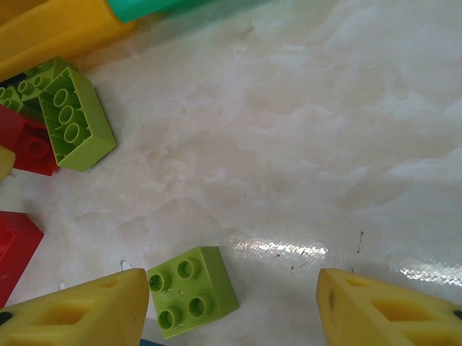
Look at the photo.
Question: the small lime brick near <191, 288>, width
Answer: 3.5 cm.

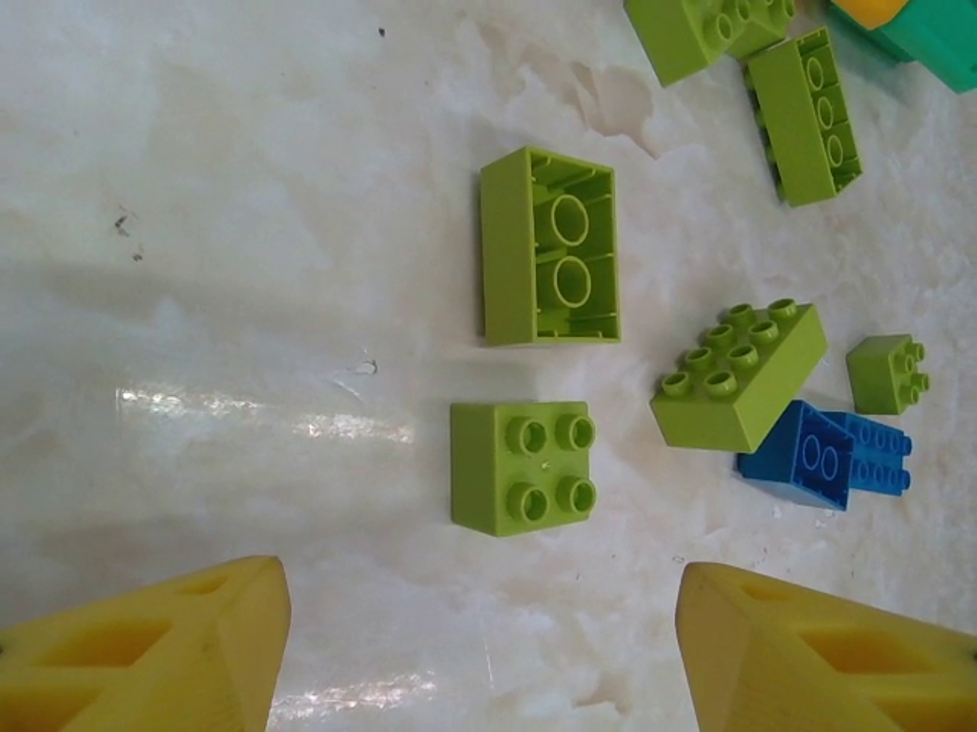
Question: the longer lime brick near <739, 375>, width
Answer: 3.4 cm.

